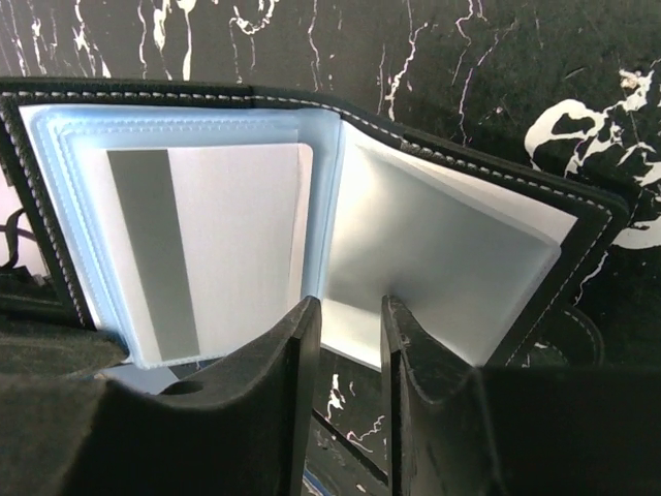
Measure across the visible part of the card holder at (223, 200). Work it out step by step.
Physical span ≈ 15.4 cm
Edges: (31, 222), (618, 231)
Span in pixels = √((618 − 31)² + (231 − 222)²) = 587 px
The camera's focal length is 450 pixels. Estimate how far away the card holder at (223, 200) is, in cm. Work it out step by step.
Distance from the camera = focal length × physical span ÷ span in pixels = 450 × 15.4 ÷ 587 = 11.8 cm
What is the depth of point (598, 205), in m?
0.107
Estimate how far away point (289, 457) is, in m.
0.100
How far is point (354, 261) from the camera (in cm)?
14.7
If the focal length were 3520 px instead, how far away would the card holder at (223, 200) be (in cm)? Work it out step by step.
Distance from the camera = focal length × physical span ÷ span in pixels = 3520 × 15.4 ÷ 587 = 92.3 cm
